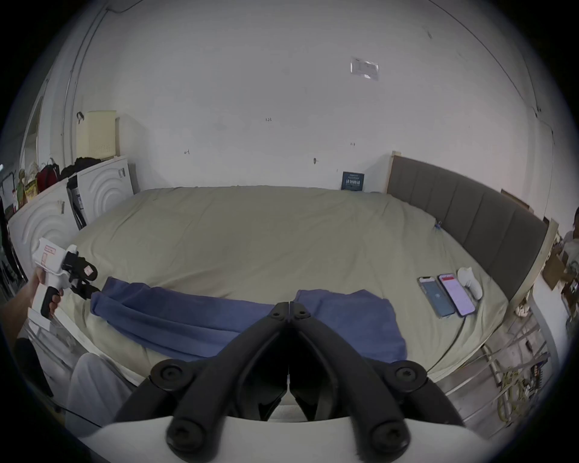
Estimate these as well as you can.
Q1. Report the depth value at the spot at pixel (282, 119). Give it in inches. Answer in a sentence.
A1. The spot at pixel (282, 119) sits about 39.6 inches away.

Q2. Report the depth value at the spot at pixel (263, 195). Give it in inches. Answer in a sentence.
A2. The spot at pixel (263, 195) sits about 36.2 inches away.

Q3. Report the depth value at the spot at pixel (227, 138). Give it in inches. Answer in a sentence.
A3. The spot at pixel (227, 138) sits about 41.5 inches away.

Q4. Report the depth value at the spot at pixel (361, 182). Give it in inches. Answer in a sentence.
A4. The spot at pixel (361, 182) sits about 48.3 inches away.

